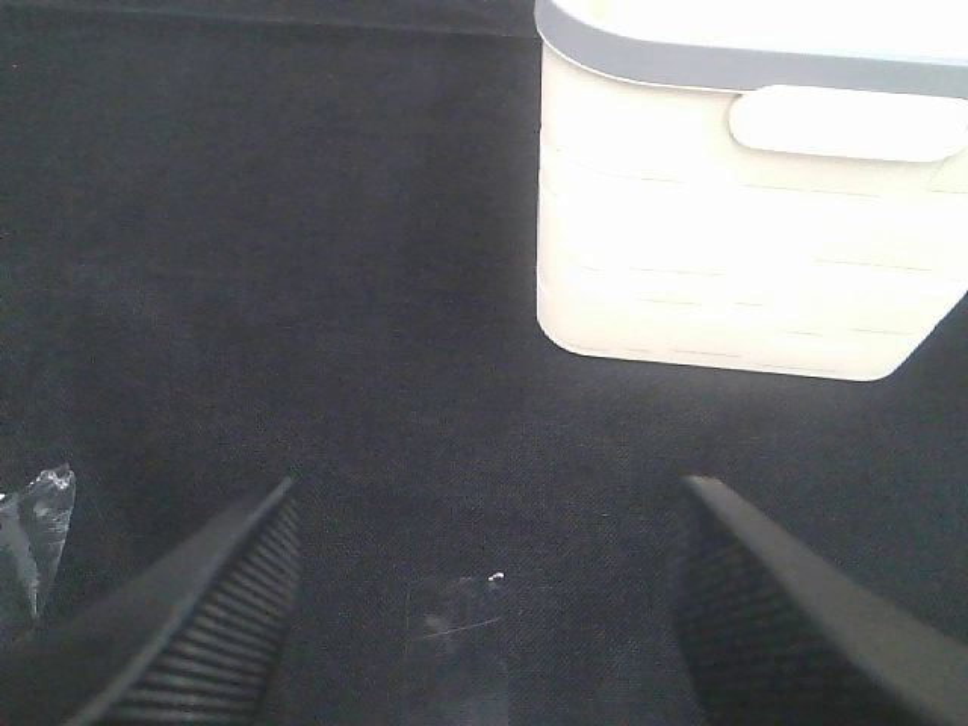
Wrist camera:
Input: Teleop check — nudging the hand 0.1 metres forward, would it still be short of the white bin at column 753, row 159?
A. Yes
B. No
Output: A. Yes
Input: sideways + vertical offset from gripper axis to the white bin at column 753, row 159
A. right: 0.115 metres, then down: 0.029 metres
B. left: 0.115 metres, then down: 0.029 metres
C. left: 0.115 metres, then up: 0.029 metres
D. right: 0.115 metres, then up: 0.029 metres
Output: D. right: 0.115 metres, then up: 0.029 metres
